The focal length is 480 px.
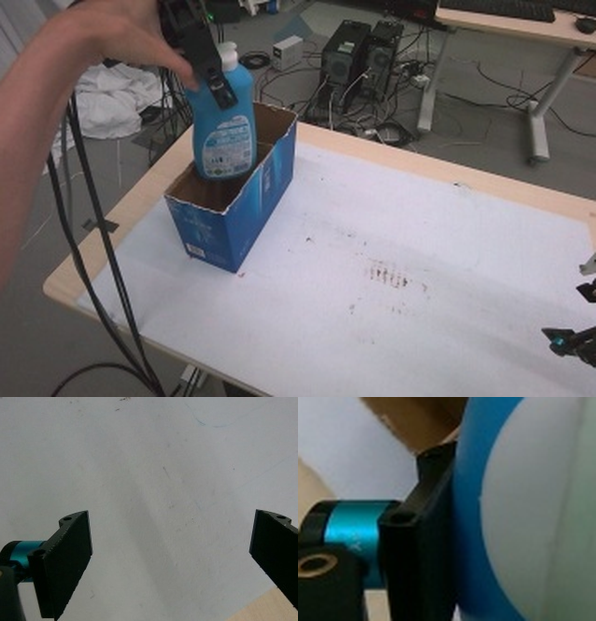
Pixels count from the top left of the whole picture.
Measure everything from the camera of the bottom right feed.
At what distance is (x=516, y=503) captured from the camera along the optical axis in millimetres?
65

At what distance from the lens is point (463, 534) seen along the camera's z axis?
0.091 m

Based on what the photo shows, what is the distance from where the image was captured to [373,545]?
89 millimetres

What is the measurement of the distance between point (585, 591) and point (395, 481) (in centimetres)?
36.0

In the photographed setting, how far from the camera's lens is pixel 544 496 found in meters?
0.062

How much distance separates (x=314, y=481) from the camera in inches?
17.36

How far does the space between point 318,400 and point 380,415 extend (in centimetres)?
21.6

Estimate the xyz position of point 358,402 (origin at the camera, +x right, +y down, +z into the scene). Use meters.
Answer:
(-0.071, -0.088, 0.413)

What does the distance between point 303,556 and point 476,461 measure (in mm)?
31

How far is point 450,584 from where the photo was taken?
0.096 meters

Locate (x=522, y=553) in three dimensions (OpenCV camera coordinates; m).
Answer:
(0.010, 0.006, 0.065)

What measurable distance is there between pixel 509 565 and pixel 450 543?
0.029 meters

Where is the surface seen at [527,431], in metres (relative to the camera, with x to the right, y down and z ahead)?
(0.011, -0.011, 0.064)

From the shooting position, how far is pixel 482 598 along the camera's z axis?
0.292 ft

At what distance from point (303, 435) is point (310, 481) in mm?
40

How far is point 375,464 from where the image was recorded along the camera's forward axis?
0.416 m

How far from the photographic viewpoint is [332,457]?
0.426 metres

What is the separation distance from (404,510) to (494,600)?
22mm
